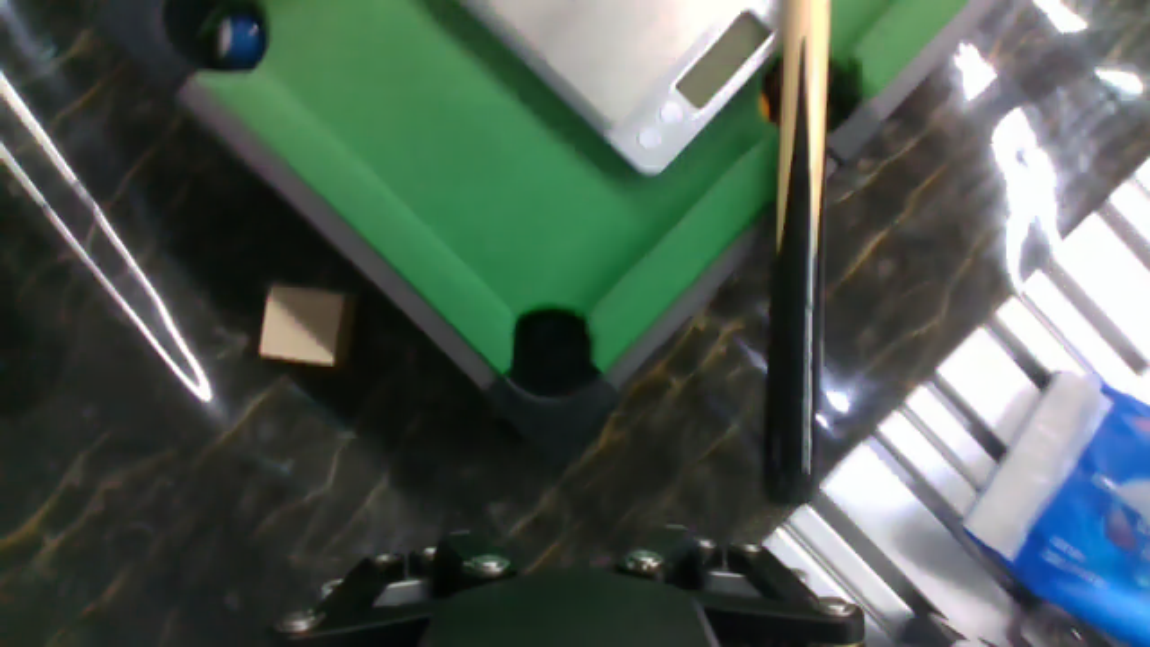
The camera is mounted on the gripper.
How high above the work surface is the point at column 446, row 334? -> Its height is 2.7 inches.
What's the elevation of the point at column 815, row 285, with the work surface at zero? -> Its height is 3.5 inches.
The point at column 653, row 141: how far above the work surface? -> Its height is 2.5 inches.
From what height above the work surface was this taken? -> It's 14.7 inches up.
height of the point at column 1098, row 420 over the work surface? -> It's 1.6 inches up.
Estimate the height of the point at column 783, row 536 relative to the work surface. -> Its height is 0.0 inches.
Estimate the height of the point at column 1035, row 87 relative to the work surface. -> It's 0.0 inches up.
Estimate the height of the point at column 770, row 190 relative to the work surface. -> It's 2.8 inches up.
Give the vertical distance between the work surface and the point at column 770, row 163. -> It's 2.7 inches up.
